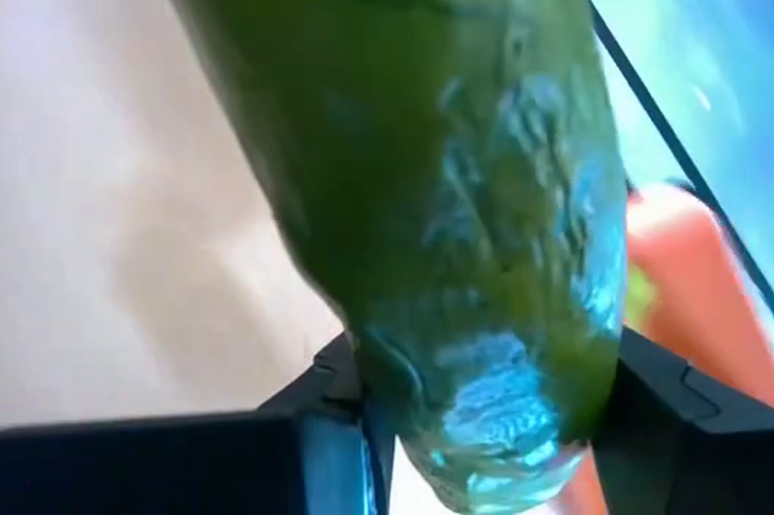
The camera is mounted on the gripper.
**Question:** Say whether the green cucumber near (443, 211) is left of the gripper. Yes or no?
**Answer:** Yes

